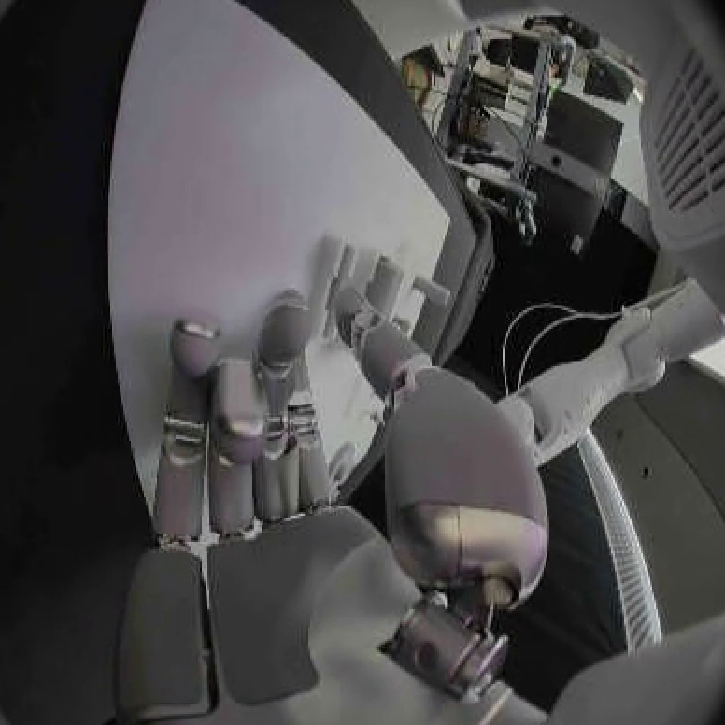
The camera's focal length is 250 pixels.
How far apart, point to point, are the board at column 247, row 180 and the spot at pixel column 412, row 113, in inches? 5.9
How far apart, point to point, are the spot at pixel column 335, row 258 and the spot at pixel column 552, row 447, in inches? 16.9
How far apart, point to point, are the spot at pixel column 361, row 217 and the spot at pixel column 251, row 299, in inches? 3.4
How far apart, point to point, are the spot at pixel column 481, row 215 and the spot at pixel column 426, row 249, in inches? 30.8
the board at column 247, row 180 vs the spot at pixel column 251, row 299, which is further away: spot at pixel column 251, row 299
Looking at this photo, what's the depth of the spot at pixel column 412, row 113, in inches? 6.2
